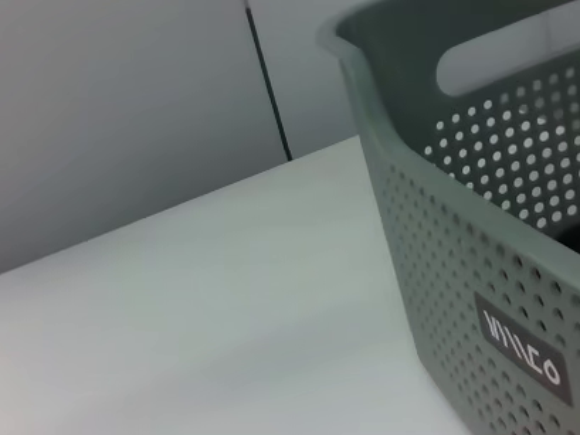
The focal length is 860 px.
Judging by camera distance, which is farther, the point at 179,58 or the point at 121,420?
the point at 179,58

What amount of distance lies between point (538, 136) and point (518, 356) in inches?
8.10

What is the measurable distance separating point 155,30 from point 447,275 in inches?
21.68

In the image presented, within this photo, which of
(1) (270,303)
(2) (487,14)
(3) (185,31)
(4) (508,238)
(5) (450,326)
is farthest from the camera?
(3) (185,31)

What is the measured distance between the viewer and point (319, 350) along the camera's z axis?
0.514 meters

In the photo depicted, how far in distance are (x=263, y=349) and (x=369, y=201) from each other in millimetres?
182

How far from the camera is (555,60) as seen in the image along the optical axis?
0.470 meters

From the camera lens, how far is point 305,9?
85.7 centimetres

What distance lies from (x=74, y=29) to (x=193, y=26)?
11.3cm

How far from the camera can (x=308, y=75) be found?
0.885m

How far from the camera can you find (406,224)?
1.251 ft

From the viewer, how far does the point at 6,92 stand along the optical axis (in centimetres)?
79.5

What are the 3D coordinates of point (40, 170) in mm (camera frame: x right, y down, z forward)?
(-241, -45, 828)

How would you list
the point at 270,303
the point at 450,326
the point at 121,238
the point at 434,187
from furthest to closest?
the point at 121,238 > the point at 270,303 > the point at 450,326 > the point at 434,187

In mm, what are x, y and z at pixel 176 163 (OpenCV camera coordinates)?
(-116, -55, 875)

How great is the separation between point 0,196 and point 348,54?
1.828 ft

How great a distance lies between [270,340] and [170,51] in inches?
15.61

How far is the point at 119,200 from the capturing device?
2.842ft

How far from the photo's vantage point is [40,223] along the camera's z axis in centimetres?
84.4

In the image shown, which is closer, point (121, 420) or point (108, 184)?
point (121, 420)

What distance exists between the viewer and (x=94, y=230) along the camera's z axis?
864mm

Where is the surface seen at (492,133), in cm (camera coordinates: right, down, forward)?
(11.1, -4.6, 47.3)

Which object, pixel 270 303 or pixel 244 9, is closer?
pixel 270 303
